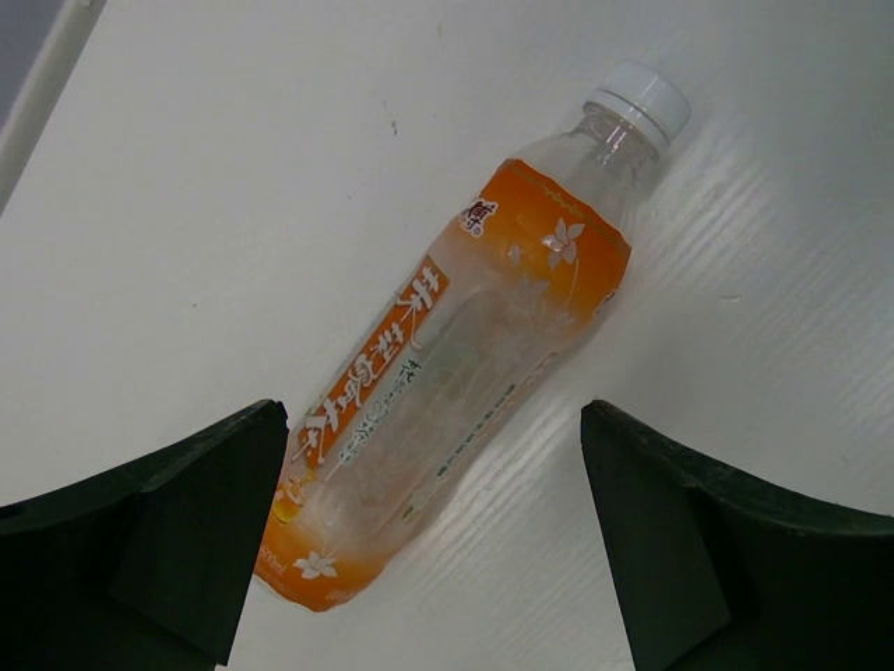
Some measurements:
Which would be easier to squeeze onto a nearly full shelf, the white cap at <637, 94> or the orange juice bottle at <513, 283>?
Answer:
The white cap.
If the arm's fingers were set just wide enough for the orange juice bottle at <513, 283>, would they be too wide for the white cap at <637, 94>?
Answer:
Yes.
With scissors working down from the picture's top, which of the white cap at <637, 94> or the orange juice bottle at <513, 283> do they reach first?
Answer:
The white cap.
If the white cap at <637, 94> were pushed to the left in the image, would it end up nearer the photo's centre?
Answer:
Yes.
